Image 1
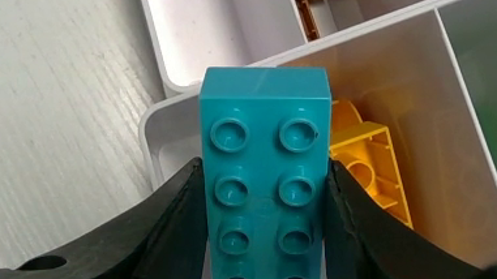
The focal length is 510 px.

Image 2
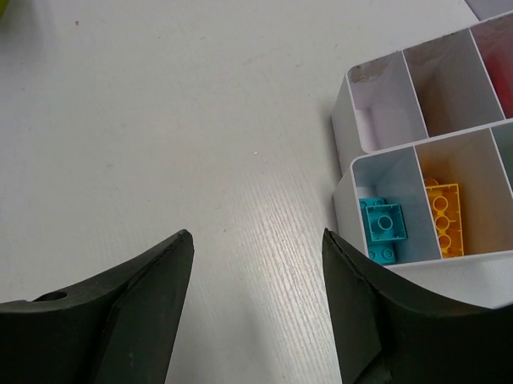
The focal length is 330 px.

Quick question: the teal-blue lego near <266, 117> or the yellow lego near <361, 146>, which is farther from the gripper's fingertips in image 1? the yellow lego
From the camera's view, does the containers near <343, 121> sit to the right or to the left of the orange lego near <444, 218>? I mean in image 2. left
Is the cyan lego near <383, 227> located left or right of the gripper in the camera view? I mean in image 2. right
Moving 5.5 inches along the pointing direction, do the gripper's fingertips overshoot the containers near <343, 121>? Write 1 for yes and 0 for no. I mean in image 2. 0
